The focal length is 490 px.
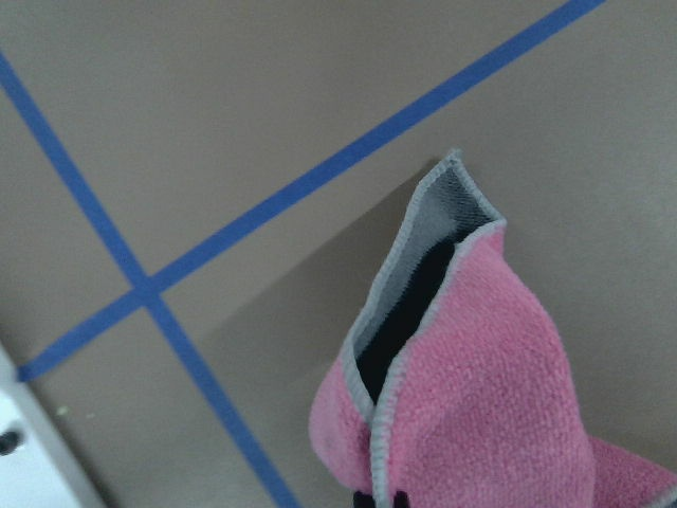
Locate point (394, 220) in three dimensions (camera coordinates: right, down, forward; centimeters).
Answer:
(2.7, -1.6, 24.3)

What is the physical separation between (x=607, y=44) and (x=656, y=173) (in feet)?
0.220

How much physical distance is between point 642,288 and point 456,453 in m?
0.132

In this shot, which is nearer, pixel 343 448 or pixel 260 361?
pixel 343 448

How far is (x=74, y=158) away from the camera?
0.254m

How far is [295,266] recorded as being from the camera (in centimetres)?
24.6

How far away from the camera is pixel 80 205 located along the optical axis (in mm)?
253

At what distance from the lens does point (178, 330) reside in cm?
24.9

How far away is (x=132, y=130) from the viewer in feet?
0.829

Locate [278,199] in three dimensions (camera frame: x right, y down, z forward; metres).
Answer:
(-0.031, -0.027, 0.247)

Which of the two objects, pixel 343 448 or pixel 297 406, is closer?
pixel 343 448

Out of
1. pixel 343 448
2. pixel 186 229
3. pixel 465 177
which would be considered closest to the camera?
pixel 343 448

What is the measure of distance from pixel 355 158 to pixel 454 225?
0.060 meters

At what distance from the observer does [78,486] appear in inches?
9.81

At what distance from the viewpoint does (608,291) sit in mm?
236

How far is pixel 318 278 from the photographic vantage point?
9.64 inches

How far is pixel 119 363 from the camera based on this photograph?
25.0 centimetres

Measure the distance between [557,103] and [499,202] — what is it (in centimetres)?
5.6

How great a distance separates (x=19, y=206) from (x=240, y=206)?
117 millimetres

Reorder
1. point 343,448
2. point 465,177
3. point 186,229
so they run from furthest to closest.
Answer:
1. point 186,229
2. point 465,177
3. point 343,448

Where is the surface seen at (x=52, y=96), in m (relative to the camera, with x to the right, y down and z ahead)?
(-0.151, -0.082, 0.256)

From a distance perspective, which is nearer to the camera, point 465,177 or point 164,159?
point 465,177

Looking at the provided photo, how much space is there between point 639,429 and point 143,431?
244 mm
